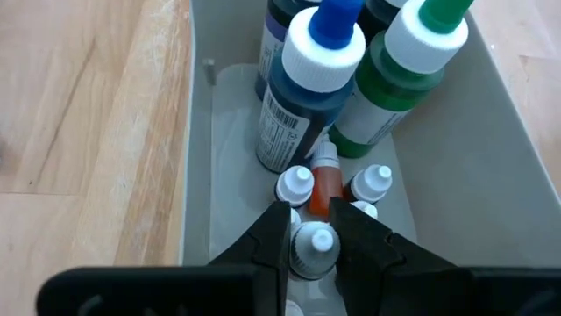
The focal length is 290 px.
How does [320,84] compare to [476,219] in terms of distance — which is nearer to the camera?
[320,84]

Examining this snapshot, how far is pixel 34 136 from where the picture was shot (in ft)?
0.539

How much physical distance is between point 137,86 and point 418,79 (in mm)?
169

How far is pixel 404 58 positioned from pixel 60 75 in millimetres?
205

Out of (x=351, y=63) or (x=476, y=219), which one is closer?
(x=351, y=63)

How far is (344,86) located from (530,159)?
0.251ft

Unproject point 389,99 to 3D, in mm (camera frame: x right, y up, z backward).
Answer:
(49, 27, -130)

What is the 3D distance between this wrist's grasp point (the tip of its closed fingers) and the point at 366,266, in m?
0.043

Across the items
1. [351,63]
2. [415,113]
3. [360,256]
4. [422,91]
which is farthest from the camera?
[415,113]

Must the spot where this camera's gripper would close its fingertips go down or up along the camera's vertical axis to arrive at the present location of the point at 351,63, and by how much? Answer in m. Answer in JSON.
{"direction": "up", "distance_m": 0.051}

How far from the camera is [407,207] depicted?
18.0 centimetres

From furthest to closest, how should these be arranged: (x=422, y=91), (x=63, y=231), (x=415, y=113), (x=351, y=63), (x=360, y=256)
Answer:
1. (x=415, y=113)
2. (x=63, y=231)
3. (x=422, y=91)
4. (x=351, y=63)
5. (x=360, y=256)

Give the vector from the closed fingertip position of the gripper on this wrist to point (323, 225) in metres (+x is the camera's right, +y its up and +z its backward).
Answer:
(0.002, -0.002, 0.020)

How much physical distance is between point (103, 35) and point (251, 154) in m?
0.137

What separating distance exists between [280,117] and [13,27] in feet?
0.671

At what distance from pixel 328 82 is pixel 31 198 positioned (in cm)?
16.7

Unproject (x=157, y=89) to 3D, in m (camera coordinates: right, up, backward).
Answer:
(-0.083, 0.047, -0.189)

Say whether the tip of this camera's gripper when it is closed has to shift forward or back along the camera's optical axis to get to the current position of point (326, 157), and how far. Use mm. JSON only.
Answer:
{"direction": "forward", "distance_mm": 53}

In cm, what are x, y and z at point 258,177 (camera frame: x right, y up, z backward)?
(-1.5, -1.1, -17.4)

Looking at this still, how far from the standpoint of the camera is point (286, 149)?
0.145m

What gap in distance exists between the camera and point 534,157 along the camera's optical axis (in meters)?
0.107

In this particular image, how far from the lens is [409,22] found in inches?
4.22

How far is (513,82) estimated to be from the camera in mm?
243

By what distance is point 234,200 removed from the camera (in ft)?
0.545

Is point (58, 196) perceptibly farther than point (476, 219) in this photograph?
Yes

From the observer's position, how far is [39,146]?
0.163 m

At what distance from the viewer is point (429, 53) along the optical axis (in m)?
0.107
